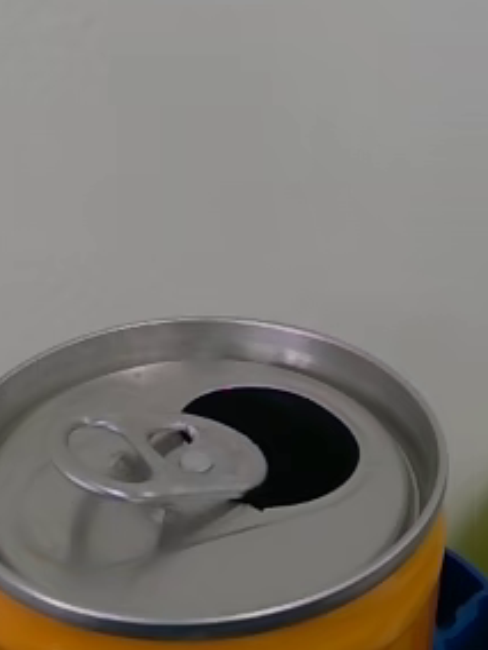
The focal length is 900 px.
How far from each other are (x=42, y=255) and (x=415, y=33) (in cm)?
10.7

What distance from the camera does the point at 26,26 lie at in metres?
0.17

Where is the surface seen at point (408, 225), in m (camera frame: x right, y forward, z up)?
(0.044, 0.243, 0.027)

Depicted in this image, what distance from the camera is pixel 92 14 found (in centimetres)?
17.9

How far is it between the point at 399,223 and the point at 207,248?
2.27 inches

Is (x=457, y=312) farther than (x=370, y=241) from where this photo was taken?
Yes

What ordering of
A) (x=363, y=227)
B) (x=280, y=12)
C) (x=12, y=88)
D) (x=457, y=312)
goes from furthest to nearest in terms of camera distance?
(x=457, y=312) > (x=363, y=227) > (x=280, y=12) > (x=12, y=88)

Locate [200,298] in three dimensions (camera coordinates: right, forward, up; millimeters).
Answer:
(-11, 217, 7)

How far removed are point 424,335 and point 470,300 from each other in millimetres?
18

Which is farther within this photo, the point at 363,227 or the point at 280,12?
the point at 363,227

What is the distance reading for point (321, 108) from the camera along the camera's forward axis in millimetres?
215

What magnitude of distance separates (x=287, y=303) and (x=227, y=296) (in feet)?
0.06

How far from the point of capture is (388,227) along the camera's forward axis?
0.784 ft

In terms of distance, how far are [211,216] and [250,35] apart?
0.139 ft

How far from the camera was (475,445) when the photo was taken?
0.983ft

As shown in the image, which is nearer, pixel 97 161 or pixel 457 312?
pixel 97 161

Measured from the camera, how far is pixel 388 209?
237 millimetres

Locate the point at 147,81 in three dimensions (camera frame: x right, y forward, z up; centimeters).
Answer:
(-2.1, 19.0, 5.3)

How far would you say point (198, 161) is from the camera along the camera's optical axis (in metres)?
0.20

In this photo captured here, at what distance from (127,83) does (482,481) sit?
0.631 ft

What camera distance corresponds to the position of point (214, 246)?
214 mm

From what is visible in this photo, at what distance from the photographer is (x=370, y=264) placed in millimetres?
241

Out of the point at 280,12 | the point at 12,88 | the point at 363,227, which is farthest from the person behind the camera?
the point at 363,227
